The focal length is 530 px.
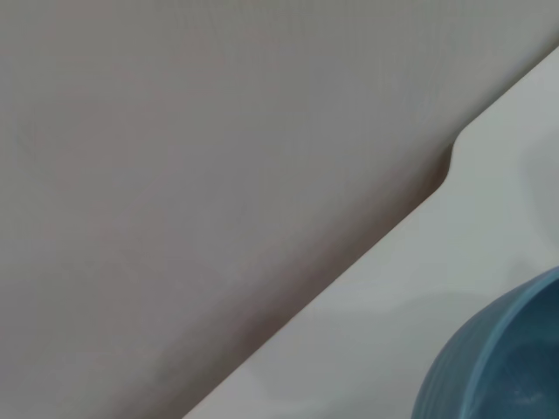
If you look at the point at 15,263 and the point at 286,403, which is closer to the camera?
the point at 15,263

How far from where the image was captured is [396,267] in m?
0.38

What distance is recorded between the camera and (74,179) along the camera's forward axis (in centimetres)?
22.5

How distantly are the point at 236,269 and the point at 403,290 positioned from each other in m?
0.12

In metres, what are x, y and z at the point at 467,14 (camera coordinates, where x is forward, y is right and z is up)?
(0.362, 0.131, 0.133)

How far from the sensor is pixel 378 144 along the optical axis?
14.89 inches

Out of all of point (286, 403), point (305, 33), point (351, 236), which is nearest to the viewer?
point (305, 33)

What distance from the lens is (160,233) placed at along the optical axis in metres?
0.28

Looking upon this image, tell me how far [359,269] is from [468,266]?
7.4 cm

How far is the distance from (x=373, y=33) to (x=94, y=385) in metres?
0.26

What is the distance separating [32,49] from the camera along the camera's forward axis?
186 mm

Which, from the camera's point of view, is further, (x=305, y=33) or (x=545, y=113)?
(x=545, y=113)

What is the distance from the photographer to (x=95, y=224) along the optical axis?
0.809 ft

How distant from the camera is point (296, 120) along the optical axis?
0.991 feet

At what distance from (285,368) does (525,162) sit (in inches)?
9.42

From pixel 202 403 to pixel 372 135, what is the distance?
0.21 meters

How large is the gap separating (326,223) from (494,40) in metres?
0.19

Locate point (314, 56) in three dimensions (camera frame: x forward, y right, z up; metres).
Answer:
(0.282, 0.021, 0.082)

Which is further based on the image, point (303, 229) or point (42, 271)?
point (303, 229)

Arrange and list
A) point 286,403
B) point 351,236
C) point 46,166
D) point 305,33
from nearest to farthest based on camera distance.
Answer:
point 46,166, point 305,33, point 286,403, point 351,236

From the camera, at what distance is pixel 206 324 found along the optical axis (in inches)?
14.08

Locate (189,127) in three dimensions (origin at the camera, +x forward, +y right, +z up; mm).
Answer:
(252, -40, 40)

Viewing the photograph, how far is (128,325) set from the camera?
0.996 feet
